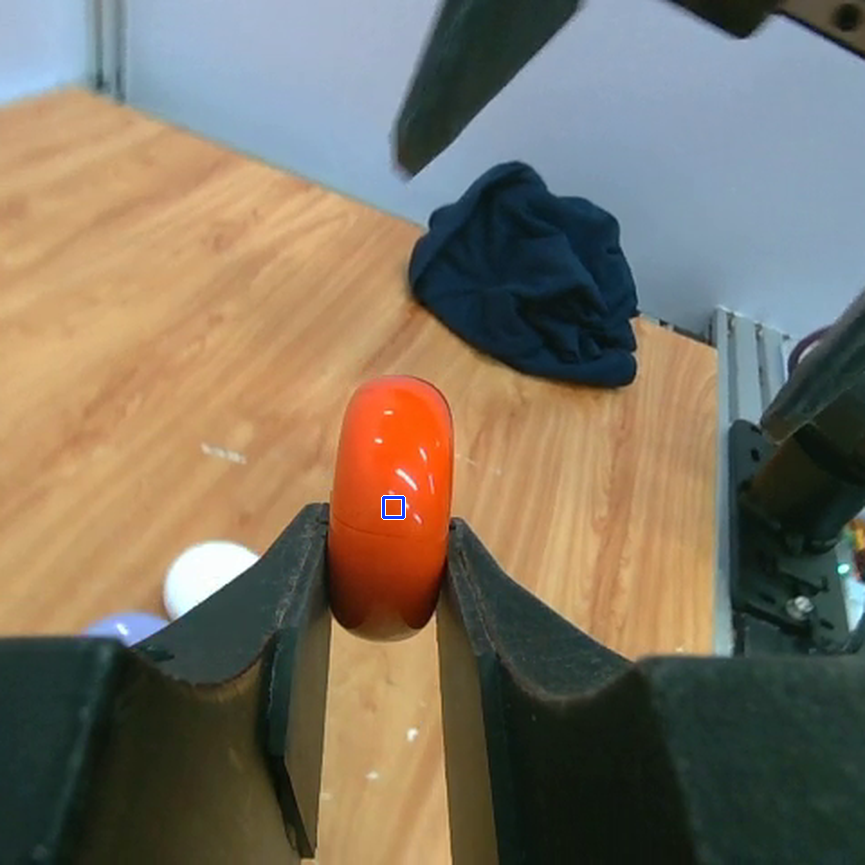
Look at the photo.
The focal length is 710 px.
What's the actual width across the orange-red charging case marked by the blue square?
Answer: Around 1.9 centimeters
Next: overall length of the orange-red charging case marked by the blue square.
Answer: Around 4.6 centimeters
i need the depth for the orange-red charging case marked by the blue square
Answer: Around 11.0 centimeters
